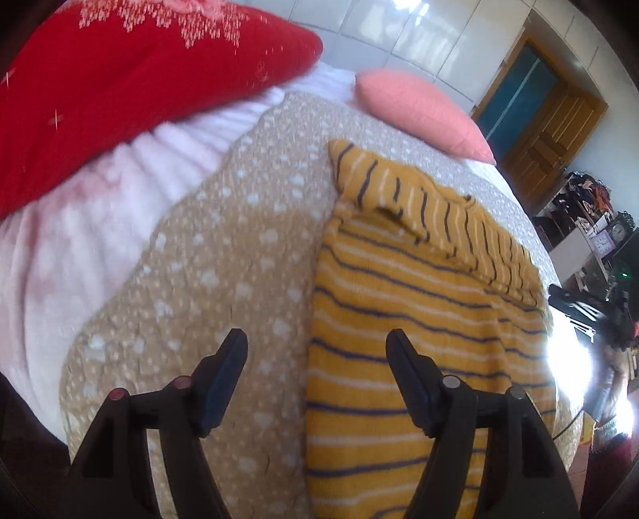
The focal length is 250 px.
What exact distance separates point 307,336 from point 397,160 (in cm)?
38.5

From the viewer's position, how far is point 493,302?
0.25 meters

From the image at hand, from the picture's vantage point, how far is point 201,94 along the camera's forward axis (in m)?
0.26

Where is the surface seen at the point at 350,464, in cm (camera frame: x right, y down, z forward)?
(2.0, 11.9, 11.3)

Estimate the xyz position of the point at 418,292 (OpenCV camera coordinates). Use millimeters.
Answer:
(99, 24, 226)

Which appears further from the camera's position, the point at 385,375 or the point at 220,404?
the point at 385,375

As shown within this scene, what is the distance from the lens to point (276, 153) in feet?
0.95

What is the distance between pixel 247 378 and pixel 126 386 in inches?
3.22

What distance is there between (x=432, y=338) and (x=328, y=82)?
0.85m

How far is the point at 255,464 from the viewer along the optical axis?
0.352 feet

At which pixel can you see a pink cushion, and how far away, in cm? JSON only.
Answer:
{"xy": [419, 112], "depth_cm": 45.8}

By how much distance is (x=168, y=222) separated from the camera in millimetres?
181

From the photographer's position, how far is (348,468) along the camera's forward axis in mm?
111

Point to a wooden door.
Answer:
(551, 120)

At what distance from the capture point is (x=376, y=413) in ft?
0.47

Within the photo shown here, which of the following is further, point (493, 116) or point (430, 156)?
point (493, 116)

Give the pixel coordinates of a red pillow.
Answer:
[120,80]

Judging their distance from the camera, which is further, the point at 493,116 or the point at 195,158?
the point at 493,116

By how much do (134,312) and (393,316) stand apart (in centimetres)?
20.1

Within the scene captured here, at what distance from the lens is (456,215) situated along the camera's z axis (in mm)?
312
